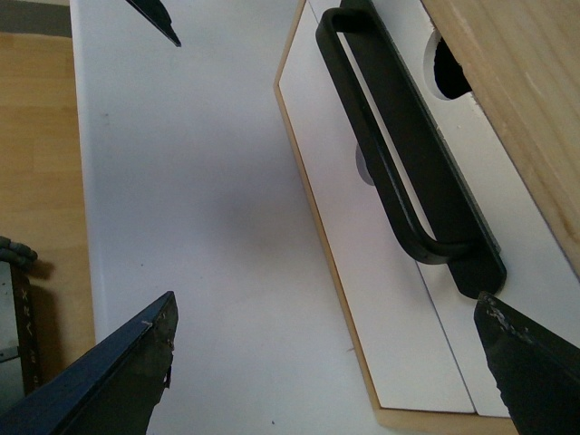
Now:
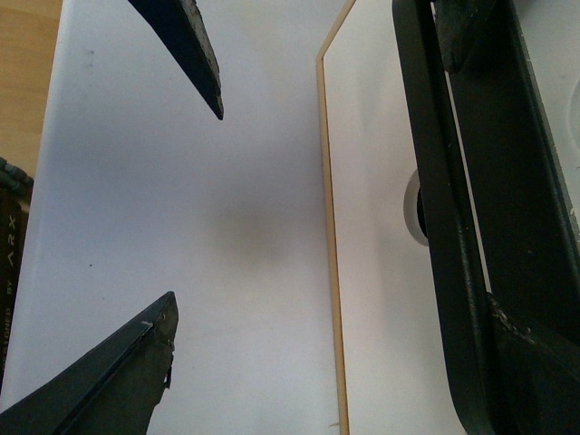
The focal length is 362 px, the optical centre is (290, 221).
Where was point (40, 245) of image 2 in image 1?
[101, 257]
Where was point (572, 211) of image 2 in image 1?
[435, 127]
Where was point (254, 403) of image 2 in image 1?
[285, 343]
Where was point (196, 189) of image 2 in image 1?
[206, 198]
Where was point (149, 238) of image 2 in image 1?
[179, 239]
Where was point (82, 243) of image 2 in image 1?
[132, 250]
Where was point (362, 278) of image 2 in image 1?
[343, 230]
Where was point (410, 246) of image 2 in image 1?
[366, 190]
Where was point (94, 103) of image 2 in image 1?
[117, 150]
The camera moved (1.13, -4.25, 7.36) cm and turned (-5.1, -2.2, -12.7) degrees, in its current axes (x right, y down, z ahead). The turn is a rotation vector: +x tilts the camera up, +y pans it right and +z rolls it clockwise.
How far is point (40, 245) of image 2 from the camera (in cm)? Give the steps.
Same point in image 1: (101, 257)
Lens distortion: small
With the camera's turn undone = (101, 257) rotated by (5.1, 2.2, 12.7) degrees = (119, 184)
Disparity in x = 119 - 40 = 79 px
Pixels from centre = 119 - 290 = -171 px
Depth = (focal length * move right - pixels from centre * move ahead) / disparity = (362 * 1.13 - (-171) * 7.36) / 79 = (409.06 - (-1258.56)) / 79 = 1667.62 / 79 = 21.1 cm
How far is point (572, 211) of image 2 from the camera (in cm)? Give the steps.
Same point in image 1: (435, 127)
Lens distortion: small
With the camera's turn undone = (435, 127) rotated by (5.1, 2.2, 12.7) degrees = (477, 128)
Disparity in x = 477 - 572 = -95 px
Pixels from centre = 477 - 290 = 187 px
Depth = (focal length * move right - pixels from centre * move ahead) / disparity = (362 * 1.13 - 187 * 7.36) / (-95) = (409.06 - 1376.32) / (-95) = -967.26 / (-95) = 10.2 cm
